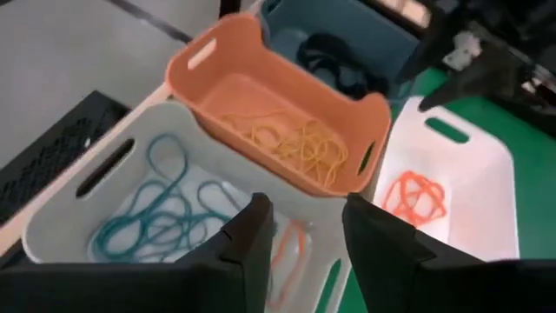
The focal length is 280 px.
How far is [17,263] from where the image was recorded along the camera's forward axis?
20.2 cm

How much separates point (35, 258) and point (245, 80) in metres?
0.263

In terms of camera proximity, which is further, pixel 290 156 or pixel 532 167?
pixel 532 167

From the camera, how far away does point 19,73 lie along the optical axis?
112.9 centimetres

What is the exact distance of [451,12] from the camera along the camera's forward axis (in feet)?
0.859

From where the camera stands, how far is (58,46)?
122.2 centimetres

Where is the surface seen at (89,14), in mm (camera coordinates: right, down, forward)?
(-917, -697, 1338)

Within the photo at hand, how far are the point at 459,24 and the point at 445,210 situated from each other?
0.684ft

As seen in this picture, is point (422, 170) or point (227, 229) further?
point (422, 170)

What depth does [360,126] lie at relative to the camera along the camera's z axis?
0.315m

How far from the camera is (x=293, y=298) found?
0.827 ft

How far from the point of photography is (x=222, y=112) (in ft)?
1.057

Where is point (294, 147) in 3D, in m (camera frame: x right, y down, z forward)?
(0.016, -0.014, 0.328)

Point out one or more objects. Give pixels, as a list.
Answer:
- orange-red band [291,252]

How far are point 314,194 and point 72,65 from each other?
140.2 centimetres

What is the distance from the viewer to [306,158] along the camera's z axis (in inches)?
12.69

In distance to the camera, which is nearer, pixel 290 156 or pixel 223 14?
pixel 290 156

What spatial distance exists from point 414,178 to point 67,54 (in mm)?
1483
